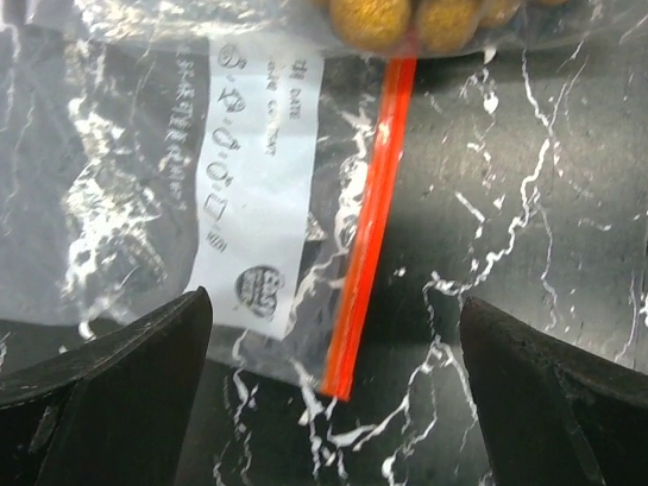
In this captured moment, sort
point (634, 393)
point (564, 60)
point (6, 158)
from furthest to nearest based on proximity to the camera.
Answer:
point (6, 158), point (564, 60), point (634, 393)

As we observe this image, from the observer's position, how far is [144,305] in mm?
226

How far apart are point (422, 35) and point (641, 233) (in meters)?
0.124

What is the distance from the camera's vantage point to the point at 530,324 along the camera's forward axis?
200 mm

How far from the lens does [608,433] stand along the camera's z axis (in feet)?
0.216

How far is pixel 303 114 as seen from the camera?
208 millimetres

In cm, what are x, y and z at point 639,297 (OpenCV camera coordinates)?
(13.4, 2.3, 19.2)

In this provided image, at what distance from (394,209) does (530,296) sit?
0.070m

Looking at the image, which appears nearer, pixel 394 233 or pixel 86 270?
pixel 394 233

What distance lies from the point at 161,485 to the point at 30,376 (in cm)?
4.8

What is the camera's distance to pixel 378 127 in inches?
8.00

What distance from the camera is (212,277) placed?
21.9 centimetres

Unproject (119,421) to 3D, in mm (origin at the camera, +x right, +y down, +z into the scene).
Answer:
(-40, 35, 91)

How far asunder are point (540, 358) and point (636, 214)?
0.137 m

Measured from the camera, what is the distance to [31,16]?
0.227 meters

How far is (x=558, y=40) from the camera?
19.0cm

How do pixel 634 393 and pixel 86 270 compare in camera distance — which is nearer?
pixel 634 393

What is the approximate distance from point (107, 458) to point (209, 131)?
0.519ft

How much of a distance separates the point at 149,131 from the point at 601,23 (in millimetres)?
202

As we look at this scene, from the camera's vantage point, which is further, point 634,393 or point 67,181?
point 67,181

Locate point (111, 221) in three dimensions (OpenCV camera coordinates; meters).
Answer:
(-0.102, -0.010, 0.227)

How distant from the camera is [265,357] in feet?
0.715

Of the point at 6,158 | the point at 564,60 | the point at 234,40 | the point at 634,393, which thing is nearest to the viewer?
the point at 634,393
